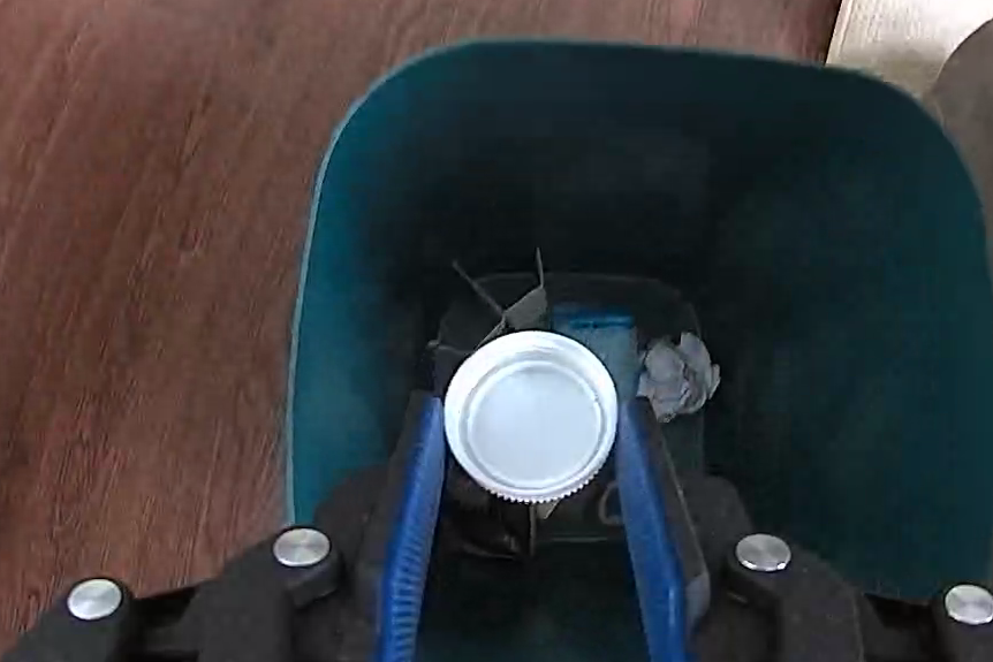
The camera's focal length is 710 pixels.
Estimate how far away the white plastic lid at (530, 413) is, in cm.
13.9
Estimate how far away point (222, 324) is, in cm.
47.0
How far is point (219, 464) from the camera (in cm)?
44.7
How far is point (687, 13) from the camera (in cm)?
55.0
